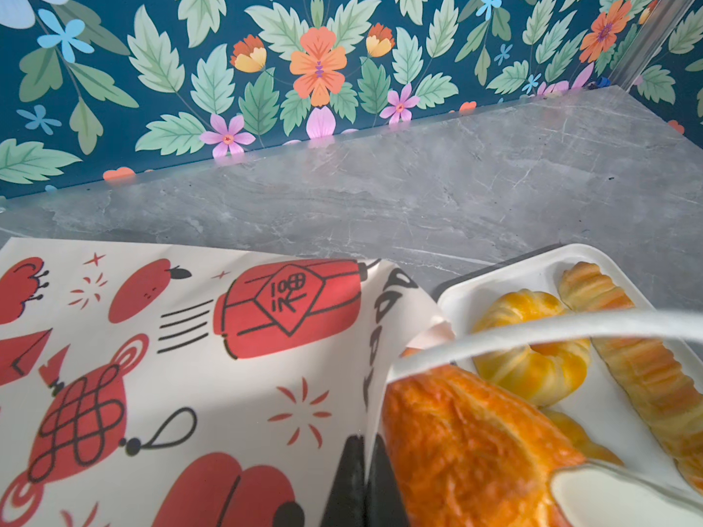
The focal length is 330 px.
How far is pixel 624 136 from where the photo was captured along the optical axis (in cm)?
49.5

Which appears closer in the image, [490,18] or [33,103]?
[33,103]

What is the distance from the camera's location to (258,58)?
372mm

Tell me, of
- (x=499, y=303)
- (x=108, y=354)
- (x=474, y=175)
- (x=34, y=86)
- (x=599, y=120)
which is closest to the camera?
(x=108, y=354)

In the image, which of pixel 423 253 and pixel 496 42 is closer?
pixel 423 253

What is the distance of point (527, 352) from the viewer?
24.4 centimetres

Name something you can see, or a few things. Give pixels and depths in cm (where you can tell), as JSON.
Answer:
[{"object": "twisted loaf", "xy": [652, 382], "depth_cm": 25.8}, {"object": "white cord handle", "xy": [628, 326]}, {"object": "flaky orange pastry", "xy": [465, 453]}, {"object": "ring bun", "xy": [530, 358]}]

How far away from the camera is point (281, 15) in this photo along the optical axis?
1.150 feet

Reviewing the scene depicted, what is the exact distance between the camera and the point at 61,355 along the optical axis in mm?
215

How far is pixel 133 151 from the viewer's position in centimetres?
39.2

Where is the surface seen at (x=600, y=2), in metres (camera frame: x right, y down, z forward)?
(0.377, -0.368, 0.481)

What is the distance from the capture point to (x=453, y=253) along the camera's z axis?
0.354m

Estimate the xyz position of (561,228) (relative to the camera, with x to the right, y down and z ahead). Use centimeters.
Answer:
(25.5, -3.9, 38.4)

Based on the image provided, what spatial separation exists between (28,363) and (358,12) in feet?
1.379

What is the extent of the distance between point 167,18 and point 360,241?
26.8 centimetres

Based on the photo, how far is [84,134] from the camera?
0.363m

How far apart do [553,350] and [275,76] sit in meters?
0.393

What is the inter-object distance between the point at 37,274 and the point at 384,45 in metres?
0.414
